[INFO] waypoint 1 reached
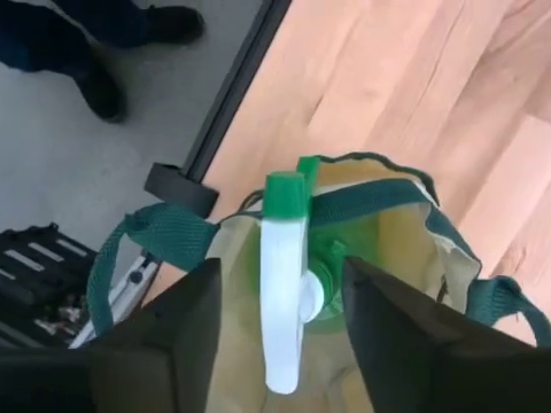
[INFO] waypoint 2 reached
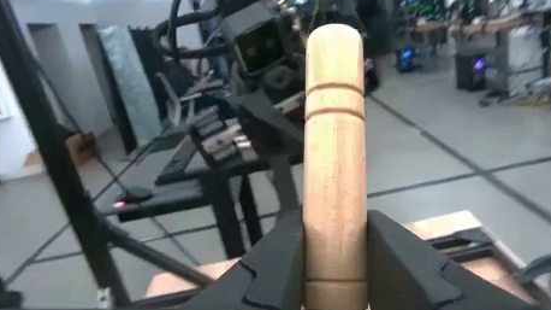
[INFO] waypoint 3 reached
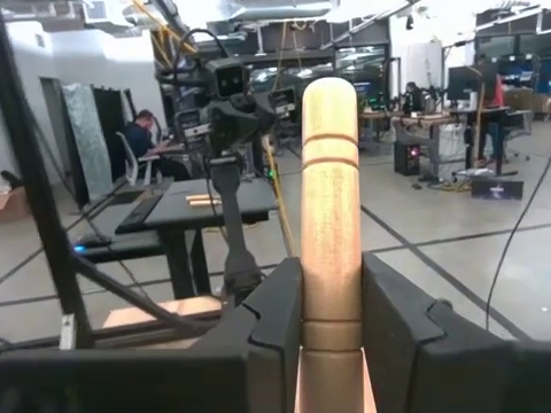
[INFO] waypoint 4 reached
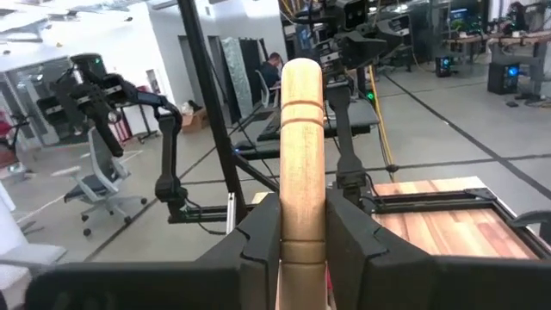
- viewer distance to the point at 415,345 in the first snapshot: 7.0 cm
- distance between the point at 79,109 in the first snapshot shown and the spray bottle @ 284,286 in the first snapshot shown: 126.2 cm
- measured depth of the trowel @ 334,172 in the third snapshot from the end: 9.6 cm
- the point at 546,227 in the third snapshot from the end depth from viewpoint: 213.8 cm
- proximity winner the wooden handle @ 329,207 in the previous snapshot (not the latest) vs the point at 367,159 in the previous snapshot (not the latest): the wooden handle @ 329,207 in the previous snapshot (not the latest)
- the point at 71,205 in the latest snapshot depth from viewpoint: 339.5 cm
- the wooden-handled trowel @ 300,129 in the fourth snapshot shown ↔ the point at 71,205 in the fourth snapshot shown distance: 417.8 cm
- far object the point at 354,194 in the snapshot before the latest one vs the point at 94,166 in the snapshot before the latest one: the point at 94,166 in the snapshot before the latest one
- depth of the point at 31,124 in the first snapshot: 116.8 cm
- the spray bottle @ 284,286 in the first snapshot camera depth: 11.9 cm
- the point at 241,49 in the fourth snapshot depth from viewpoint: 552.0 cm
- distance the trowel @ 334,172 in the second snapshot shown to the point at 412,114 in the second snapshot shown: 491.2 cm
